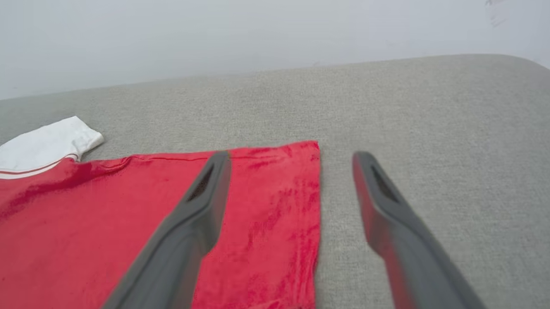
Which one is farther, camera-wise: the garment at (x=92, y=234) or the point at (x=12, y=112)?
point at (x=12, y=112)
What's the depth to the point at (x=286, y=248), in inches?
9.1
I need to know which is nearer the camera, the point at (x=521, y=110) or the point at (x=128, y=57).
point at (x=521, y=110)
whether the point at (x=138, y=186) is farther from the viewer than the point at (x=288, y=119)
Yes or no?
No
What distance is the point at (x=308, y=133) from the camera at, in inches?
12.9
If you stretched a string from the point at (x=286, y=248) straight to the garment at (x=92, y=234), how long would it be, in inches?
6.7
How far is the point at (x=521, y=110) from the point at (x=308, y=133), in inches?
9.2
